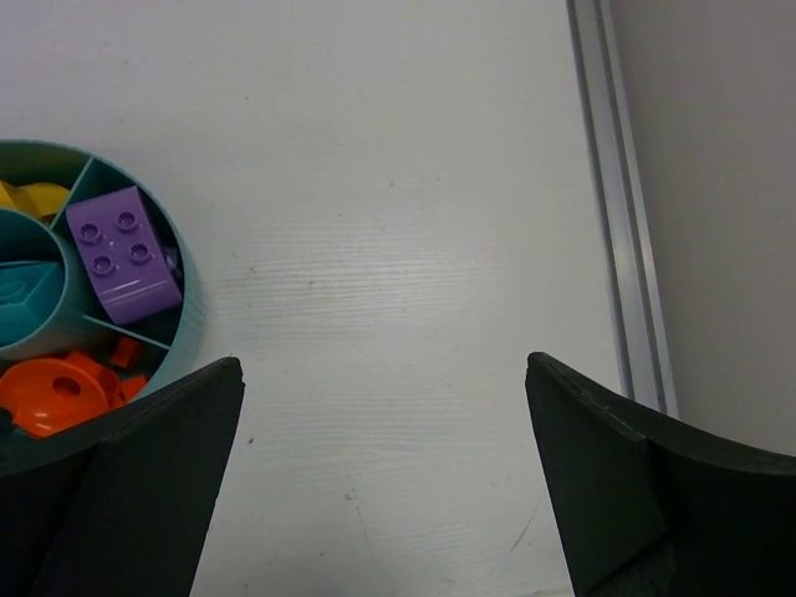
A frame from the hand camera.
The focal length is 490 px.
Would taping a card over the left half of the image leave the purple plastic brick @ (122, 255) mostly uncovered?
No

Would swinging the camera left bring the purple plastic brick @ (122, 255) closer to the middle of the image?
Yes

